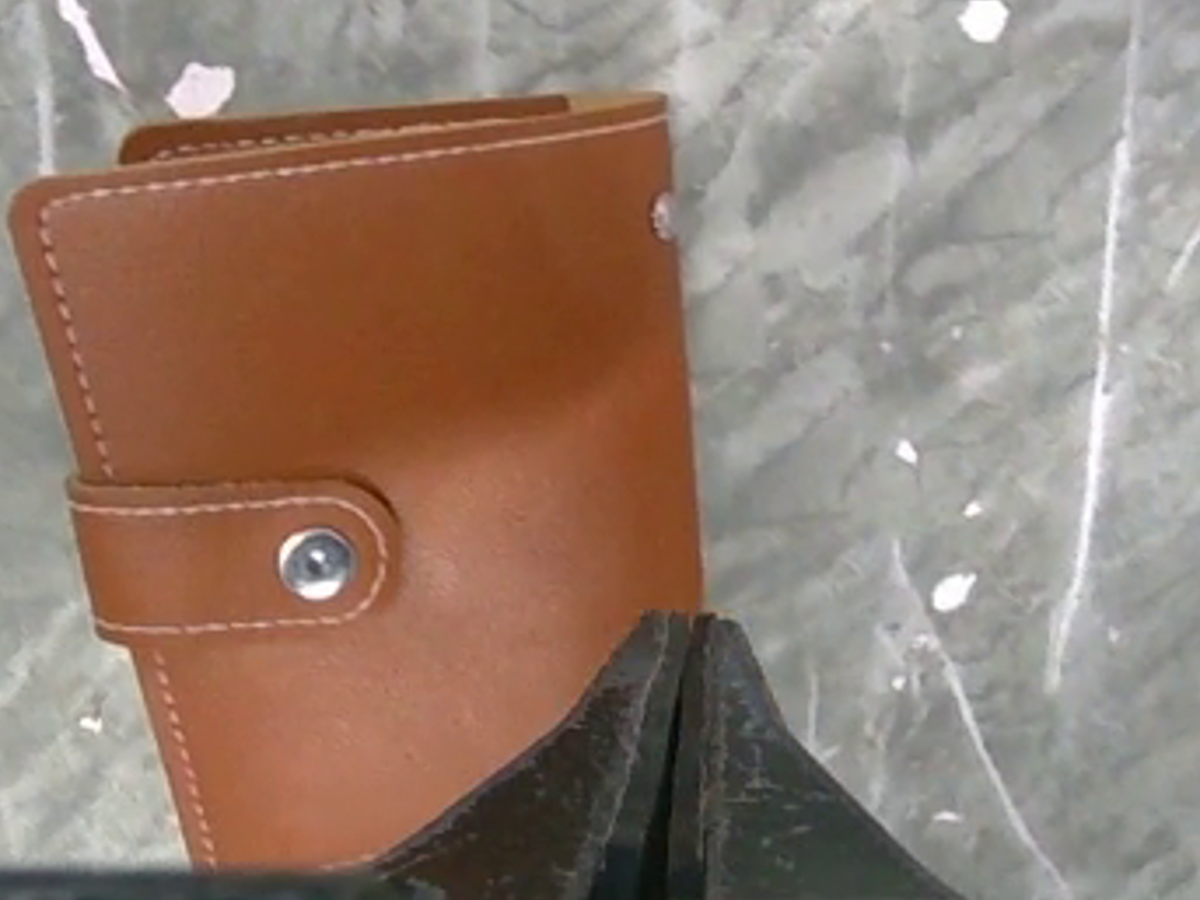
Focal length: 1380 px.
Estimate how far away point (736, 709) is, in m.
0.11
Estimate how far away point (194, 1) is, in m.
0.17
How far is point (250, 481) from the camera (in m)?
0.17
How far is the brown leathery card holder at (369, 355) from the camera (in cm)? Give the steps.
Physical span ≈ 8.3 cm
Edges: (73, 508), (690, 459)
Span in the image = √((690 − 73)² + (508 − 459)²) = 619 px
Depth = focal length × physical span ÷ span in the image = 1380 × 8.3 ÷ 619 = 18.5 cm
